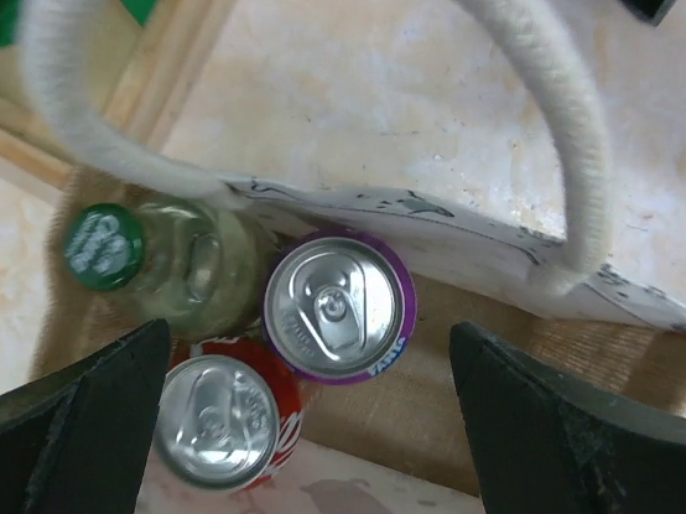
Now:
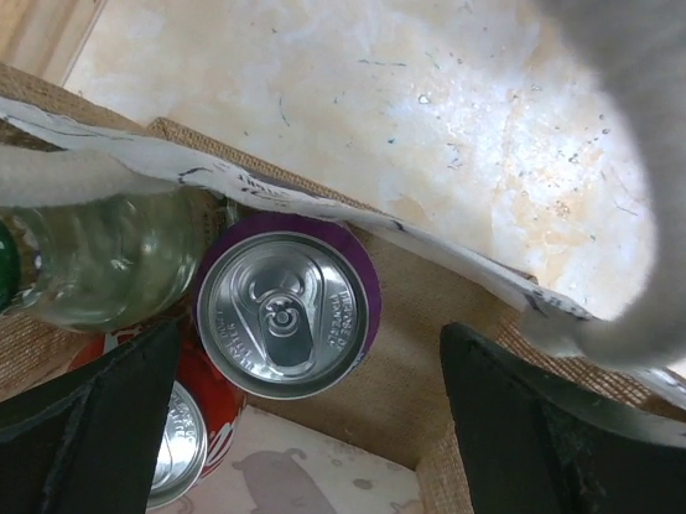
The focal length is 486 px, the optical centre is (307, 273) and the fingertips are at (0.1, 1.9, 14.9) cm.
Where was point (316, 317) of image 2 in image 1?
[360, 306]
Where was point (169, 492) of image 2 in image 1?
[243, 479]
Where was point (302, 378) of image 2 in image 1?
[352, 361]
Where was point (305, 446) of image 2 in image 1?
[368, 476]
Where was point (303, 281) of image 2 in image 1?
[348, 277]
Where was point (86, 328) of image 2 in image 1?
[174, 330]
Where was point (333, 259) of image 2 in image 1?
[372, 258]
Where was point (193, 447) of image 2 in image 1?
[267, 432]
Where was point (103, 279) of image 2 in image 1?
[189, 282]
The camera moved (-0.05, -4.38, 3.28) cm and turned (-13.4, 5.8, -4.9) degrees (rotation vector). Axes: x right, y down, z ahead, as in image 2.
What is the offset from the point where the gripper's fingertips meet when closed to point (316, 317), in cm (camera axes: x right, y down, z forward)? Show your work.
Same point in image 1: (360, 306)
Lens distortion: small
With the camera's turn undone = (360, 306) rotated by (13.4, -5.8, 4.9) degrees = (313, 194)
Shift in y = 194 - 317 = -123 px
Pixels from centre = 194 - 273 = -79 px
Depth = (focal length * move down - pixels from centre * move ahead) / shift = (486 * (-4.38) - (-79) * 3.28) / (-123) = (-2128.68 - (-259.12)) / (-123) = -1869.56 / (-123) = 15.2 cm
Right of the camera = (x - centre x) * depth / focal length = (316 - 307) * 15.2 / 486 = 0.3 cm
Down from the camera = (y - centre y) * depth / focal length = (317 - 273) * 15.2 / 486 = 1.4 cm
Offset = (right, down, depth) - fingertips = (0.3, 1.4, 15.2) - (0.1, 1.9, 14.9) = (0.2, -0.5, 0.3) cm
Between the fingers? maybe
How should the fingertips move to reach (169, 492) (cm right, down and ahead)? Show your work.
Same point in image 1: (243, 479)
Lens distortion: small
With the camera's turn undone = (243, 479) rotated by (13.4, -5.8, 4.9) degrees = (186, 350)
Shift in y = 350 - 492 = -142 px
Pixels from centre = 350 - 273 = 77 px
Depth = (focal length * move down - pixels from centre * move ahead) / shift = (486 * (-4.38) - 77 * 3.28) / (-142) = (-2128.68 - 252.56) / (-142) = -2381.24 / (-142) = 16.8 cm
Right of the camera = (x - centre x) * depth / focal length = (169 - 307) * 16.8 / 486 = -4.8 cm
Down from the camera = (y - centre y) * depth / focal length = (492 - 273) * 16.8 / 486 = 7.6 cm
Offset = (right, down, depth) - fingertips = (-4.8, 7.6, 16.8) - (0.1, 1.9, 14.9) = (-4.9, 5.7, 1.9) cm
Between the fingers? no
